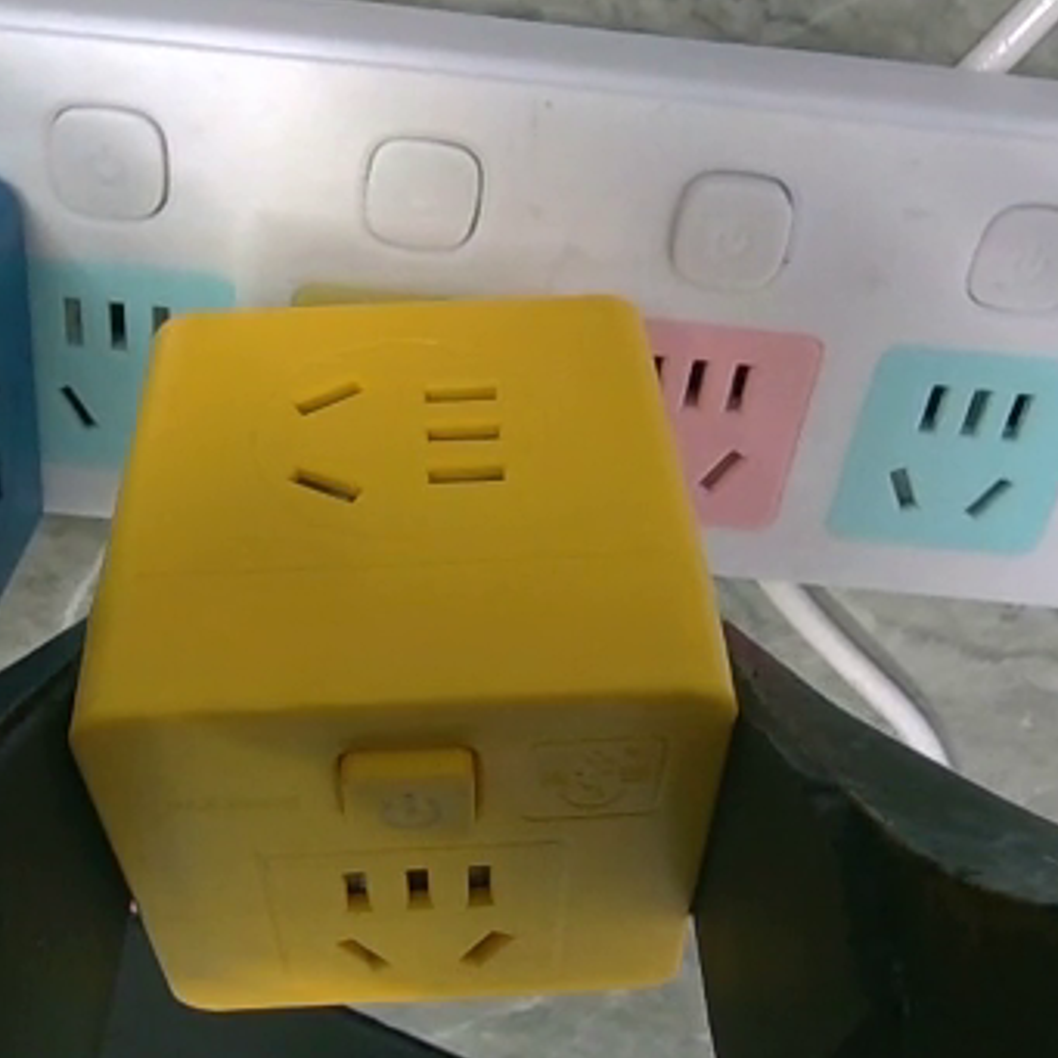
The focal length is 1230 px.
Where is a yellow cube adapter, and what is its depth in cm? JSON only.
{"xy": [404, 699], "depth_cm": 10.3}
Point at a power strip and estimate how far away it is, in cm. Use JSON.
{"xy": [1009, 339], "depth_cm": 17.1}
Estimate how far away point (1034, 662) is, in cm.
25.8
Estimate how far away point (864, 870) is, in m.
0.075
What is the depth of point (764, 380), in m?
0.175
